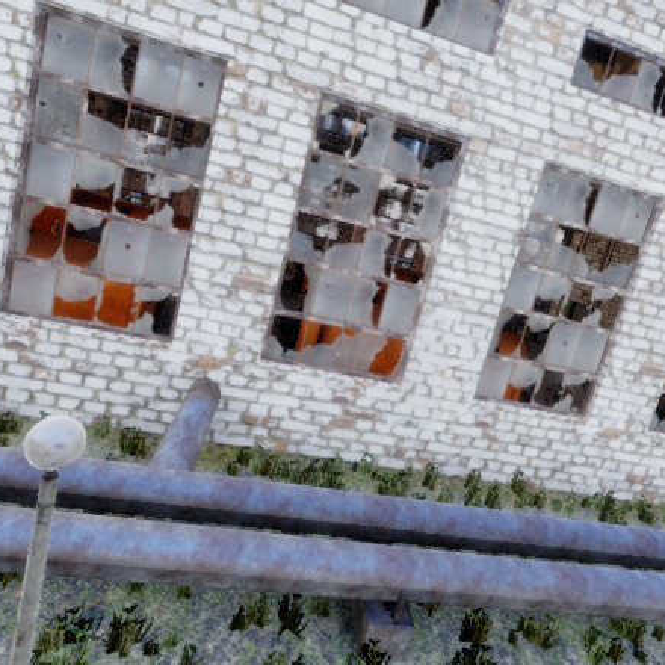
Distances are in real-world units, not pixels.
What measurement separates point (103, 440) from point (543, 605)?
7.59 m

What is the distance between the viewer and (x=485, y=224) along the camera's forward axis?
9122 millimetres

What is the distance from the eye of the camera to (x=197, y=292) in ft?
30.1

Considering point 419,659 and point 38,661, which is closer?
point 38,661

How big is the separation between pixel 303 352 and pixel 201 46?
23.2 ft

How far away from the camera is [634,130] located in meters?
8.74

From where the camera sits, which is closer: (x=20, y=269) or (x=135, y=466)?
(x=135, y=466)

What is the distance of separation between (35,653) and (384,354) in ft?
29.5

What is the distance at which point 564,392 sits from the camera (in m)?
13.7

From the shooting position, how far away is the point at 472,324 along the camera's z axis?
31.9 feet

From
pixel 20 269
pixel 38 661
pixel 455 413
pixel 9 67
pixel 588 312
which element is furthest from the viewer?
pixel 588 312

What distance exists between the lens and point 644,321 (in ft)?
32.7

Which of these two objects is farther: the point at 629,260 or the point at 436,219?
the point at 436,219

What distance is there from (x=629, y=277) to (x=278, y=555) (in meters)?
8.95

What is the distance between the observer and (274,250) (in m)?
9.03

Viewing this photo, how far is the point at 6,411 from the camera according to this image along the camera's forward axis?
960 cm

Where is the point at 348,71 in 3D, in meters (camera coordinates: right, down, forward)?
(0.30, -4.61, 8.18)

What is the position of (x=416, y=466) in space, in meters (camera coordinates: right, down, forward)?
(1.87, 2.84, 10.57)

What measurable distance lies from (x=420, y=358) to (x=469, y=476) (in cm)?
274

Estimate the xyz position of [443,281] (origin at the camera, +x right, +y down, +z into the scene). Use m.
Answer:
(2.25, -1.03, 9.41)

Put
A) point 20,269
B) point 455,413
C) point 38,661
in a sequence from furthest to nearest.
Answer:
point 20,269 > point 455,413 > point 38,661

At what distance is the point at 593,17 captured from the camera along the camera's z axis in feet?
26.5

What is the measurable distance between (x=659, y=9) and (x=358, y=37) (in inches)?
232
